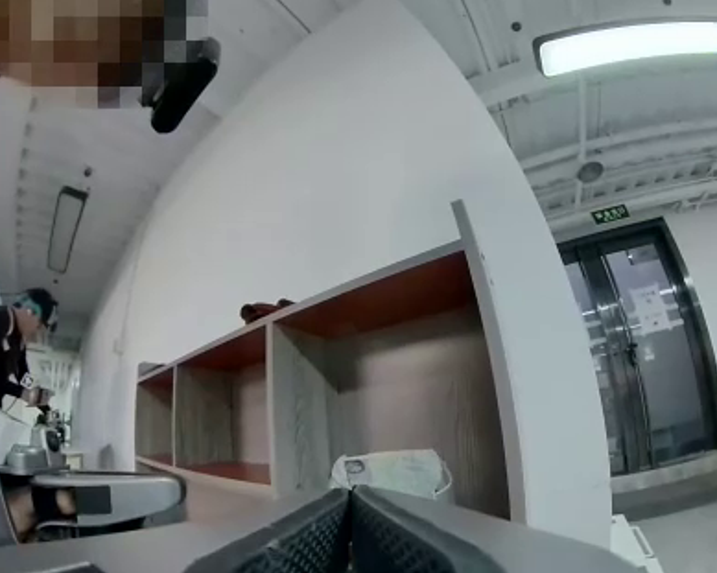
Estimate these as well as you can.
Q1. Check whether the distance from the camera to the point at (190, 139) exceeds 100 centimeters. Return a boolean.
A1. True

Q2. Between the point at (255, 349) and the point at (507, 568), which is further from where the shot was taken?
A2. point at (255, 349)

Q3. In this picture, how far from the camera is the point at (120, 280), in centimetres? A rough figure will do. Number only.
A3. 201

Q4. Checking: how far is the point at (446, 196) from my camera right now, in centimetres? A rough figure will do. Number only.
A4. 45

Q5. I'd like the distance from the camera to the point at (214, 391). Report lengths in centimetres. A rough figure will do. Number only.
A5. 54

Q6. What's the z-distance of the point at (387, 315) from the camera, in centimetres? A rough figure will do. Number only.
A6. 37

